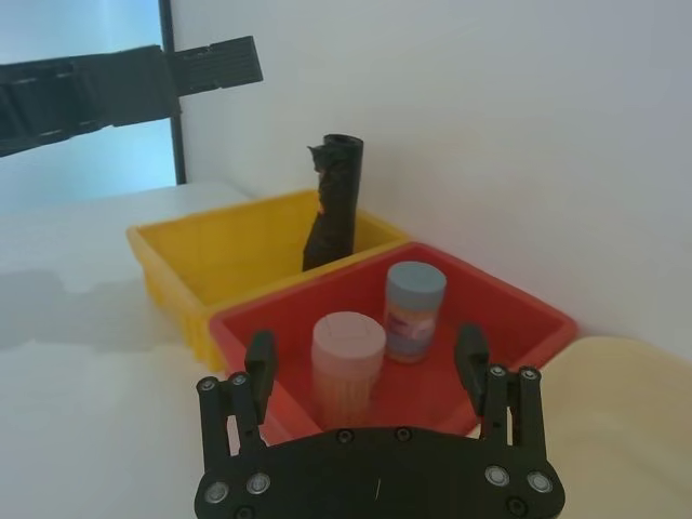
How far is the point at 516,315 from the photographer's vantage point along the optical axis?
37.0cm

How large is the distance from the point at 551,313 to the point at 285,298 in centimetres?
21.9

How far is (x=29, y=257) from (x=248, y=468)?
511 millimetres

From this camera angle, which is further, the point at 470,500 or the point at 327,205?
the point at 327,205

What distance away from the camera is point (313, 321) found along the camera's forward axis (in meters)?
0.373

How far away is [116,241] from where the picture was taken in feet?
1.735

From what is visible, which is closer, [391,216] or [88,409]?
[88,409]

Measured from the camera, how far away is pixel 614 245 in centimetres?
31.4

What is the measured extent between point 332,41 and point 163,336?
36.3 cm

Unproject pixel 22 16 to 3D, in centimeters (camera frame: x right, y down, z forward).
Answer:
(-53.6, -39.9, 69.5)

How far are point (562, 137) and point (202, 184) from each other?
1.925 feet

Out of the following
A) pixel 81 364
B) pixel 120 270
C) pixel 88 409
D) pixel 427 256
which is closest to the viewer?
pixel 88 409

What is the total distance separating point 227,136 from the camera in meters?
0.727

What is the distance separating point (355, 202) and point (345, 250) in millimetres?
53

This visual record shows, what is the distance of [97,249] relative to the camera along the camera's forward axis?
0.511 m

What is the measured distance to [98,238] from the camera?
53.4cm

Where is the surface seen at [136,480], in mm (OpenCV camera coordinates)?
(-138, 146, 276)

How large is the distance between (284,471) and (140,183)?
896 mm

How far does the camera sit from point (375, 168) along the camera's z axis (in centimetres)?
48.2

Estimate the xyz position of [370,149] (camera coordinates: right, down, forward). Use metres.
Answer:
(0.025, -0.124, 0.482)

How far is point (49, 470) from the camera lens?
27.9 centimetres

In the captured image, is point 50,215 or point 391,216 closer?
point 391,216

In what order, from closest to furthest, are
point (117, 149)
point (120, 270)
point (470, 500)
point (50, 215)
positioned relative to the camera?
point (470, 500) < point (120, 270) < point (50, 215) < point (117, 149)
